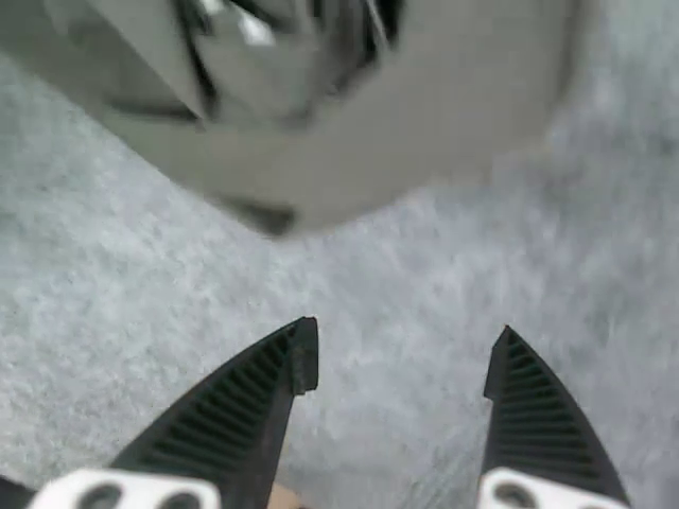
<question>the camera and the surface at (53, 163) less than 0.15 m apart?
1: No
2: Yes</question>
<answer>1</answer>
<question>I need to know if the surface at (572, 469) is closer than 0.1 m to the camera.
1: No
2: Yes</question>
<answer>2</answer>
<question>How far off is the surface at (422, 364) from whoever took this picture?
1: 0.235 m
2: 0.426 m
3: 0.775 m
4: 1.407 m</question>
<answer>1</answer>
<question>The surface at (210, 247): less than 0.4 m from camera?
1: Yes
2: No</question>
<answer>1</answer>
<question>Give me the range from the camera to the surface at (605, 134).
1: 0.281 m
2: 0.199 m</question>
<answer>2</answer>
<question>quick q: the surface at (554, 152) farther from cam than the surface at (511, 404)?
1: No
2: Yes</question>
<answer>2</answer>
